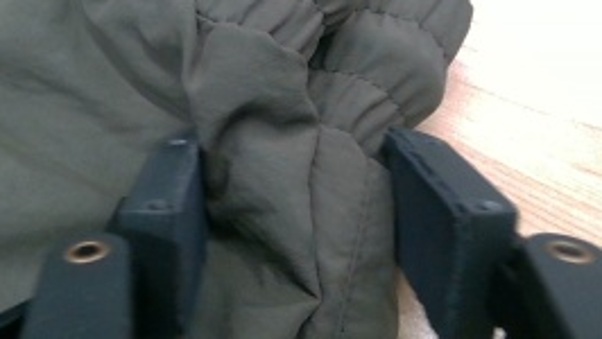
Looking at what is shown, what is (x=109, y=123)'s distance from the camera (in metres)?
0.119

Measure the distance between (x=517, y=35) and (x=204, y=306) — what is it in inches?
4.28

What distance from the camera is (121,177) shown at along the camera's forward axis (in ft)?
0.365

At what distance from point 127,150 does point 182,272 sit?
0.051m

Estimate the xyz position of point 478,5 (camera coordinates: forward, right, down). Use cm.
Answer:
(14.1, 5.0, -4.6)

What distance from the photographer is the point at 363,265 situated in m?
0.089

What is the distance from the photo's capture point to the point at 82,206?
0.108 meters

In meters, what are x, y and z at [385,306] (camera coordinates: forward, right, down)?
(0.088, 0.014, 0.023)

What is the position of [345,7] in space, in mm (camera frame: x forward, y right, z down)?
(113, 10, -37)

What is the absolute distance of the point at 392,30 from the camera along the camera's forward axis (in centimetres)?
11.3

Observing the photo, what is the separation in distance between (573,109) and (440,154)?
0.186ft

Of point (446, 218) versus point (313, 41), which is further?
point (313, 41)

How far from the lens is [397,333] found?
87 mm

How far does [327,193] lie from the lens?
0.310 ft

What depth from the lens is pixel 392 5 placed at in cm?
12.0

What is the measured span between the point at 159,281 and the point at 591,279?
0.058 meters

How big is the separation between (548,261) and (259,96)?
57mm

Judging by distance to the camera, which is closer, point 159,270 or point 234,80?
point 159,270

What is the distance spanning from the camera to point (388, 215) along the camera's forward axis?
94 mm

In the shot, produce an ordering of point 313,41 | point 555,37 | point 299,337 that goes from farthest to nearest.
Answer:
point 555,37 > point 313,41 > point 299,337

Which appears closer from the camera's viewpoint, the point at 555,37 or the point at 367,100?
the point at 367,100

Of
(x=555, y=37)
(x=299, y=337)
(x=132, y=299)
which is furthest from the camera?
(x=555, y=37)
